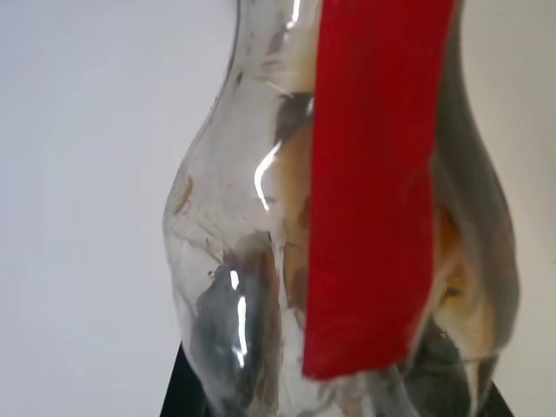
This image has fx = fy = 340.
[INFO] the point at (326,352) distance from lens (m): 0.096
[INFO] the point at (344,350) camera depth (m): 0.096
[INFO] the point at (375,353) depth (m): 0.087
[INFO] point-to-point distance the point at (326,352)–the point at (337,380) (m): 0.035
[INFO] which nearer the point at (349,353) or the point at (337,380): point at (337,380)
[INFO] distance from the point at (407,339) to the point at (349,353) (m): 0.016
[INFO] distance camera to the point at (320,385) (m): 0.062
[INFO] the point at (320,385) distance from the point at (344,350) (m): 0.037
